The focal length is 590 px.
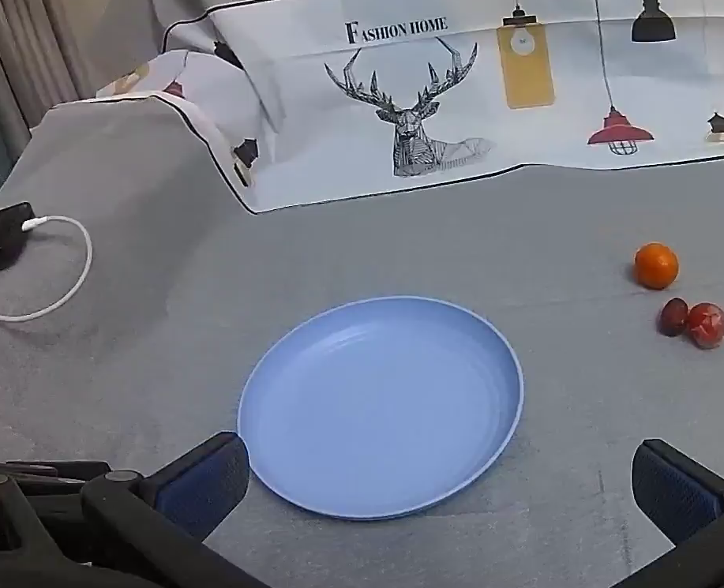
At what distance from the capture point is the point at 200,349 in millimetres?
495

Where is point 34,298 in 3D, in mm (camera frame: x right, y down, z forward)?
(-244, 3, 390)

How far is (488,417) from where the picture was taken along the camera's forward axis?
14.82 inches

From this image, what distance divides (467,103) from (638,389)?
445mm

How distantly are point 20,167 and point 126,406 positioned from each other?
1.088 ft

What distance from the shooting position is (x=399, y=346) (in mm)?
449

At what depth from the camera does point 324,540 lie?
13.36 inches

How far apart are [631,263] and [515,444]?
214 millimetres

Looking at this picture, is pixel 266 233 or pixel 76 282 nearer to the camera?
pixel 76 282

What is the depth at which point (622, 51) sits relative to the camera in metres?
0.626

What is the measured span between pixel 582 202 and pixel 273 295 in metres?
0.313

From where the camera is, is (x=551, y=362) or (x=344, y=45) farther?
(x=344, y=45)

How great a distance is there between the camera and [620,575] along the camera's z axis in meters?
0.273

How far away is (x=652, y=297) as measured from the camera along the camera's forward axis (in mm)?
437

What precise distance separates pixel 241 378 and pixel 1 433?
19.7cm

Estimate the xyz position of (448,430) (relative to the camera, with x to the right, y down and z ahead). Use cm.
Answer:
(5.6, 9.0, 38.0)

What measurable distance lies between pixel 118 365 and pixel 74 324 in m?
0.049

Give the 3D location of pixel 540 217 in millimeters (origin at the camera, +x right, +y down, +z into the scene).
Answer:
(171, -75, 552)

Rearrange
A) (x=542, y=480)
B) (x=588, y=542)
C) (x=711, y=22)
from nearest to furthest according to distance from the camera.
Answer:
(x=588, y=542)
(x=542, y=480)
(x=711, y=22)

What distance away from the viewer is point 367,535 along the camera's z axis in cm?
33.5

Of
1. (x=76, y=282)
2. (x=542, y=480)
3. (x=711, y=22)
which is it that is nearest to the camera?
(x=542, y=480)

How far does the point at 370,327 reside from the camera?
46.6cm

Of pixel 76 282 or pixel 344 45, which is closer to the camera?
pixel 76 282
